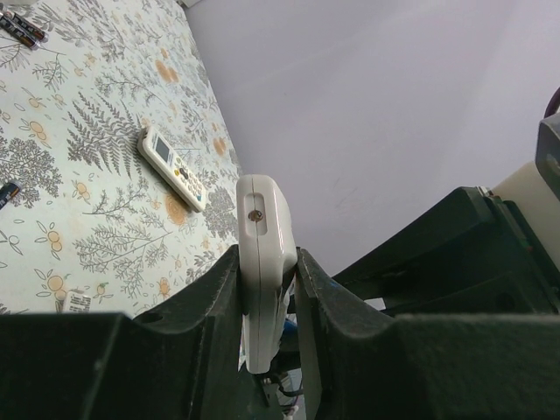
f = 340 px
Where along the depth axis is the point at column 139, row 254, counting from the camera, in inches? 13.9 in.
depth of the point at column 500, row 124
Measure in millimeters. 733 mm.
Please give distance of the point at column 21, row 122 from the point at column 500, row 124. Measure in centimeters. 84.1 cm.
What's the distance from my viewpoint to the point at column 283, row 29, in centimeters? 81.4 cm.
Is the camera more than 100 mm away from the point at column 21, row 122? Yes.
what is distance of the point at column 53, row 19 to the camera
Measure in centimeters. 35.0 cm.
